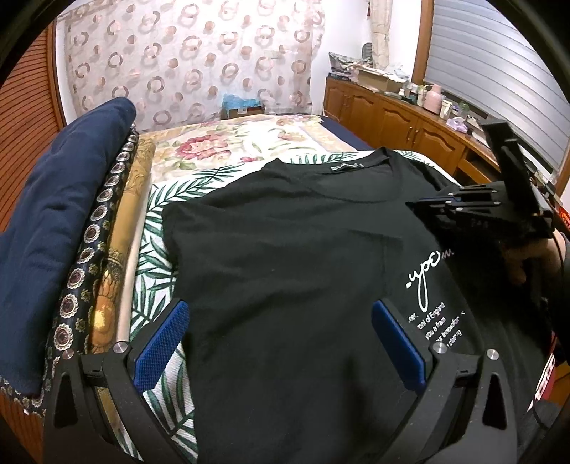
Q1. How far does the camera sit from the floral bedspread seen at 214,146?
A1. approximately 92.7 cm

Q2. In the actual world, the leaf-patterned sheet seen at 156,221 is how far from the floral bedspread seen at 214,146?
A2. approximately 84.9 cm

Q3. does the wooden cabinet seen at 392,114 sit closer to the lens than the black T-shirt seen at 285,231 does
A3. no

Q4. How far does the leaf-patterned sheet seen at 156,221 lie from the point of view of this shot?
A4. approximately 20.9 cm

Q5. How far into the scene is pixel 105,243, counting from the camera?
A5. approximately 12.6 cm

Q6. Depth ordering question: pixel 151,384 in front of pixel 330,228 relative to the camera?
A6. yes

Q7. Distance of pixel 167,182 from the lens?
A7. approximately 25.3 cm

